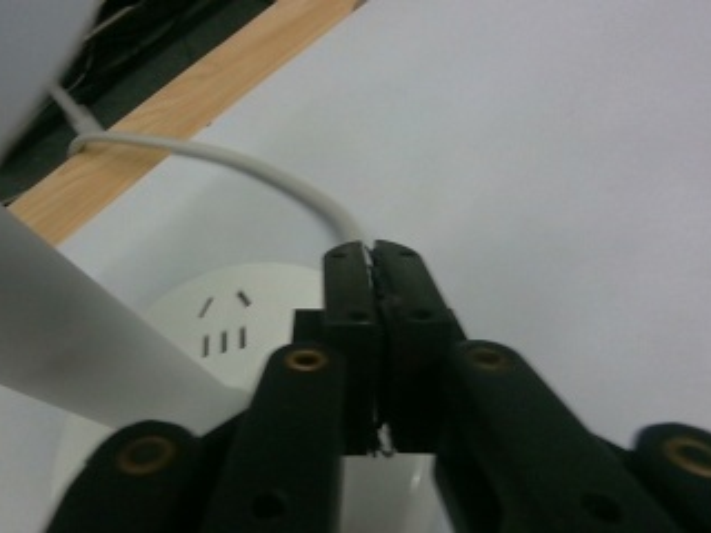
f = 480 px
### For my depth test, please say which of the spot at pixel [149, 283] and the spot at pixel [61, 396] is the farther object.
the spot at pixel [149, 283]

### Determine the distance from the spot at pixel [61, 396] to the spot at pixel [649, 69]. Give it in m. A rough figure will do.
0.24 meters

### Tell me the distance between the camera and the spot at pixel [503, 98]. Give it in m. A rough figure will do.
0.22 meters

